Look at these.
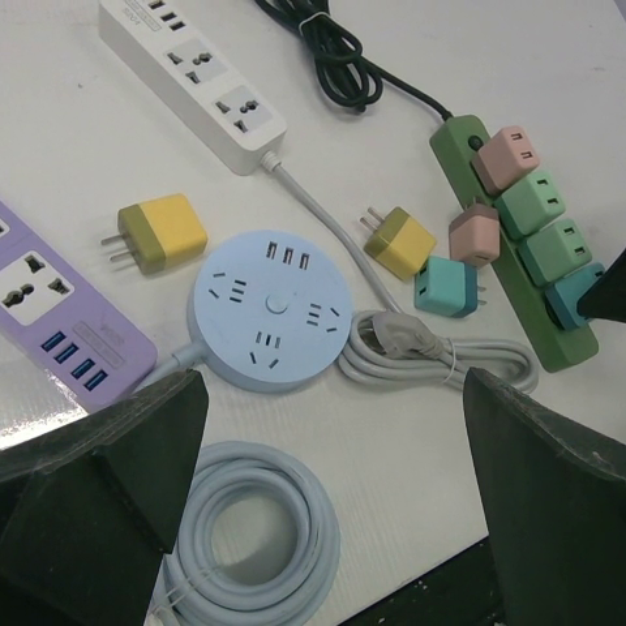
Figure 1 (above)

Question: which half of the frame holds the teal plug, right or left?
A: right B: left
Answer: A: right

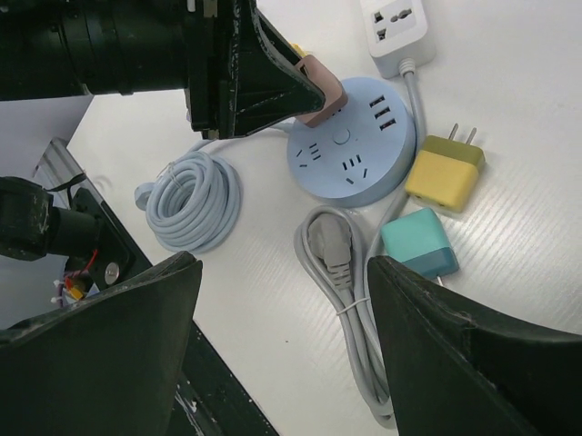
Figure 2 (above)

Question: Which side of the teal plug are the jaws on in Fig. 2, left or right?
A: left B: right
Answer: A: left

